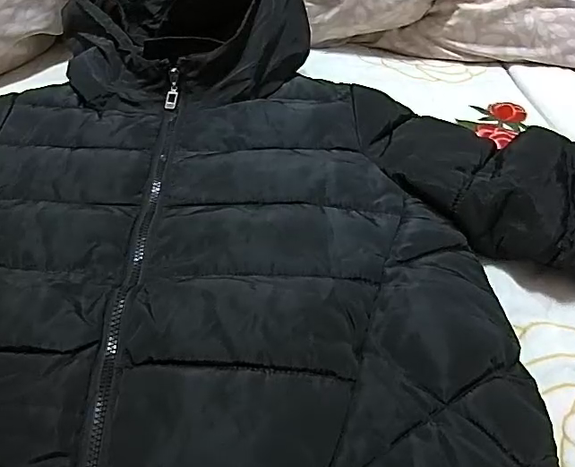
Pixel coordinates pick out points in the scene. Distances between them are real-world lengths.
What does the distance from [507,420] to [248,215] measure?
226mm

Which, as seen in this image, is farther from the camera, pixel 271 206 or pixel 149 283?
pixel 271 206

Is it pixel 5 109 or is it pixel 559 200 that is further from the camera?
pixel 5 109

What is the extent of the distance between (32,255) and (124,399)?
0.474ft

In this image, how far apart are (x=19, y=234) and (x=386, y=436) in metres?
0.290

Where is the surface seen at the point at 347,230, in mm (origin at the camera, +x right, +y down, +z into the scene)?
(42, -3, 393)

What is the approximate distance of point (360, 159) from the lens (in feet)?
1.528

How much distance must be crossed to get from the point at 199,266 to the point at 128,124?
20.2cm

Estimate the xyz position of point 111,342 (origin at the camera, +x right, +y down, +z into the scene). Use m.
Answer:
(-0.102, 0.062, 0.304)

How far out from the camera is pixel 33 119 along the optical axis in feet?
1.605

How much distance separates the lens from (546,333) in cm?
37.1

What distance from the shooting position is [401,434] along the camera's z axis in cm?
27.2

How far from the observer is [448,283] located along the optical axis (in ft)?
1.168

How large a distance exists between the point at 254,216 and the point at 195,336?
0.383 feet

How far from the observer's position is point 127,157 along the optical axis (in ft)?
1.497

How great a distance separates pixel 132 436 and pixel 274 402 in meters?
0.078

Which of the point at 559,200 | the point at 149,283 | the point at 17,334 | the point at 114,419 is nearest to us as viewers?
the point at 114,419

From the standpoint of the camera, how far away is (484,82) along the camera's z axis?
68.3 centimetres

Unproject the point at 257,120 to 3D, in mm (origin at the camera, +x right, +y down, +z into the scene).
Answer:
(-26, -104, 497)

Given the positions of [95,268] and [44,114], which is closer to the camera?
[95,268]

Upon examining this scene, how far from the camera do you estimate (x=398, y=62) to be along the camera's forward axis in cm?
72.2

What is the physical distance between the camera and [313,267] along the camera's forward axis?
1.185ft

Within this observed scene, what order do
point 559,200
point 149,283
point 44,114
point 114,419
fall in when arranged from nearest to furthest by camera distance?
point 114,419, point 149,283, point 559,200, point 44,114
